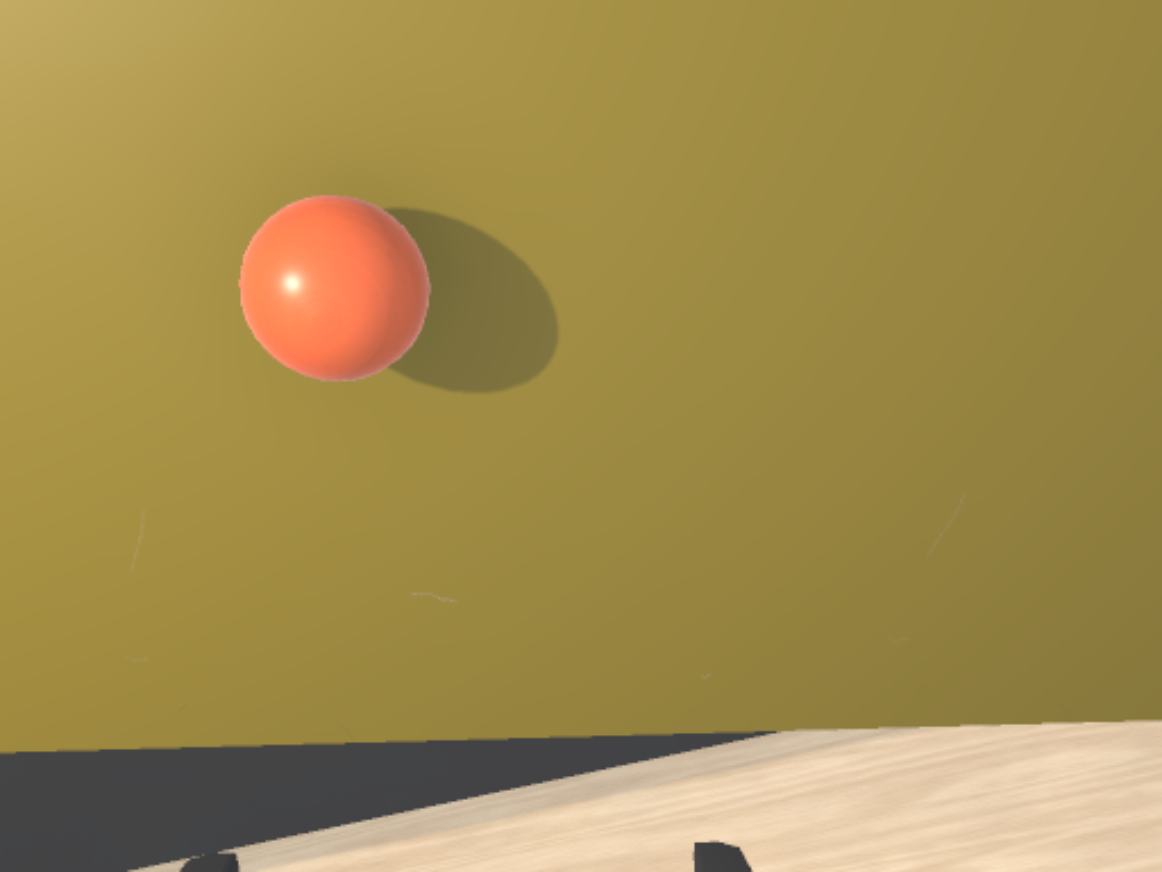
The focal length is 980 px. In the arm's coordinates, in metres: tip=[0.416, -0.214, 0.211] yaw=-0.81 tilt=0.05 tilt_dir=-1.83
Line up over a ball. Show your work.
Ball: pixel (334, 287)
Where the gripper would land: (502, 399)
Gap right in the image ≈ -0.032 m
Gap up in the image ≈ 0.045 m
Image right, in the arm's axes = (cos(yaw), sin(yaw)) = (cos(-0.81), sin(-0.81)) = (0.689, -0.724)
Image up, in the arm's axes = (-sin(yaw), cos(yaw)) = (0.724, 0.689)
Move = gap right * image right + gap up * image up = -0.032 * (0.689, -0.724) + 0.045 * (0.724, 0.689) = (0.011, 0.054) m
Target = tip + move = (0.416, -0.214) + (0.011, 0.054) = (0.427, -0.160) m
Distance to move = sqrt(0.011^2 + 0.054^2) = 0.055 m
Already lined up (within 0.02 m)? 0.055 >= 0.02, so no
